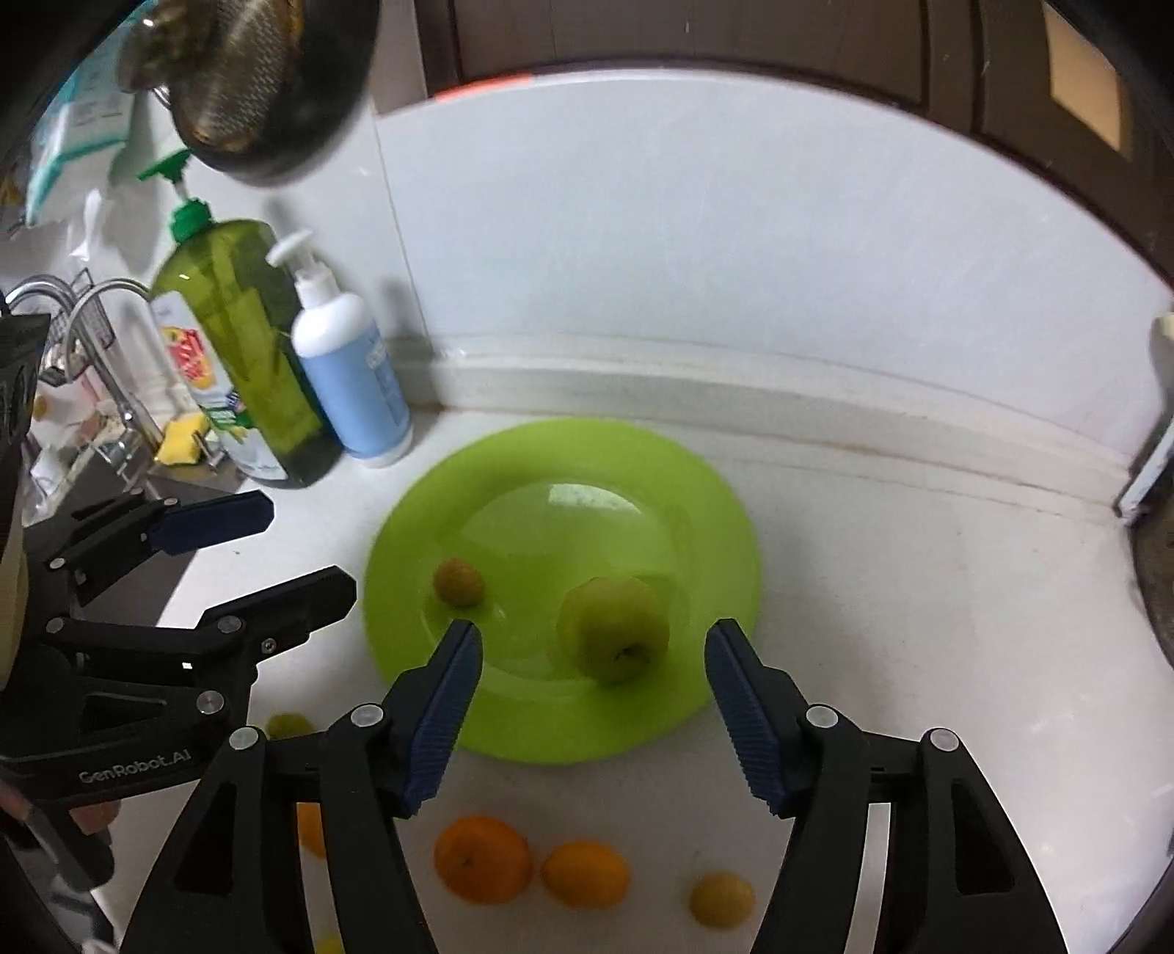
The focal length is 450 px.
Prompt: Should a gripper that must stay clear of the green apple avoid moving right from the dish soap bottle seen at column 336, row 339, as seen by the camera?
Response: yes

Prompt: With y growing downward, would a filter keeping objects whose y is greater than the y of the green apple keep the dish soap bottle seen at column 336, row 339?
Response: no

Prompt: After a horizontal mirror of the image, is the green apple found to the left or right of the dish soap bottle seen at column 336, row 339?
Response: left

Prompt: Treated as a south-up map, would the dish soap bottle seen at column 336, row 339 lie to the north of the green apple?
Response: no

